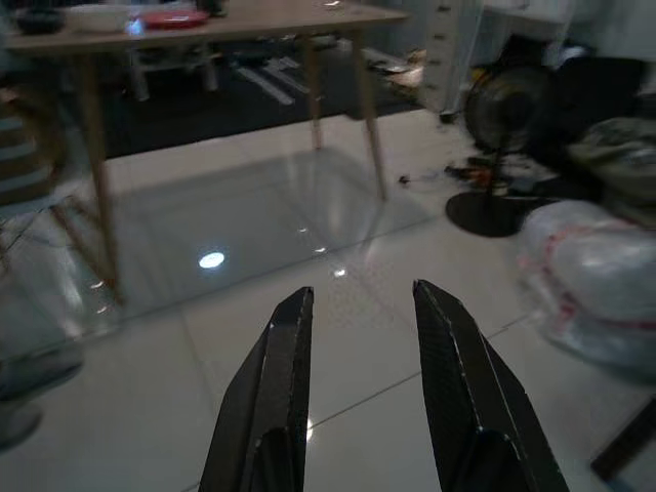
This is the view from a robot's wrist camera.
How much distance separates the camera from point column 433, row 324 (cm)? Number only. -> 9.2
what depth is point column 588, row 240 at
Give it in cm. Number only. -> 113.1
Depth of point column 73, row 425 from the viewer (cm)? Number only. -> 97.7
